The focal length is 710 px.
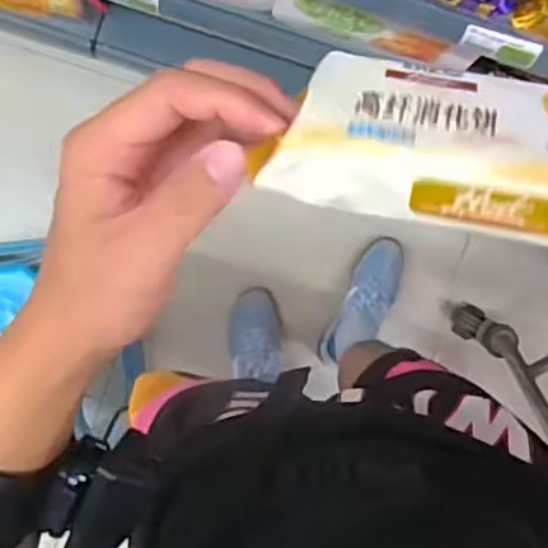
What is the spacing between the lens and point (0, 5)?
1116 mm

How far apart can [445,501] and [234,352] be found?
827mm

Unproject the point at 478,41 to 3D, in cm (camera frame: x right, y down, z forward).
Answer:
(21.4, -24.3, 71.7)

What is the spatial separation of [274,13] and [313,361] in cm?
68.1

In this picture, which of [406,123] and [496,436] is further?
[496,436]

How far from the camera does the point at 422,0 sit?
0.700 metres

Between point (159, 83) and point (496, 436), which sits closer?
point (159, 83)

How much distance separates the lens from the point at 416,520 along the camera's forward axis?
1.581ft

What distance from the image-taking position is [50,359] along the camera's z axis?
290 mm

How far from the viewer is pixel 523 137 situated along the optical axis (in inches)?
9.60

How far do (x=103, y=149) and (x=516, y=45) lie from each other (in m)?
0.589

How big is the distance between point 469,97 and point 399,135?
3.9 centimetres

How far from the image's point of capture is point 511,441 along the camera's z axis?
1.969 ft

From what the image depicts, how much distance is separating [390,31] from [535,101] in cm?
61.7

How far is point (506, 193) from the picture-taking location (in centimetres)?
23.6

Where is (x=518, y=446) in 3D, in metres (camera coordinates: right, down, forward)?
(0.205, 0.144, 0.595)

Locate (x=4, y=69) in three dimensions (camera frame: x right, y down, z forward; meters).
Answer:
(-0.520, -0.400, 1.391)

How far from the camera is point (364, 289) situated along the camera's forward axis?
1.250 m

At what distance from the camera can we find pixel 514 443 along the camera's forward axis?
23.57 inches

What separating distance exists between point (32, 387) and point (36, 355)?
0.013 meters
